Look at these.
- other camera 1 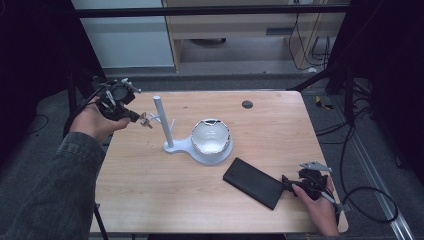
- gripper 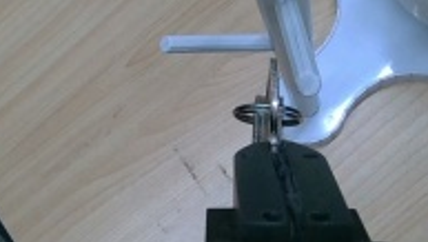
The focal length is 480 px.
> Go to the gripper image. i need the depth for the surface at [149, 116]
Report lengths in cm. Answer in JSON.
{"value_cm": 37.9}
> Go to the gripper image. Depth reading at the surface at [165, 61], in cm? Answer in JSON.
{"value_cm": 38.6}
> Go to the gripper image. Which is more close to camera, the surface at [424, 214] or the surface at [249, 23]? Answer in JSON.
{"value": "surface at [424, 214]"}
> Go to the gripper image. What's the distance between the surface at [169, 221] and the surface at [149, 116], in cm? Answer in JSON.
{"value_cm": 8.3}
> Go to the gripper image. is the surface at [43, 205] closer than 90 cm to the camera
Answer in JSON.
{"value": true}
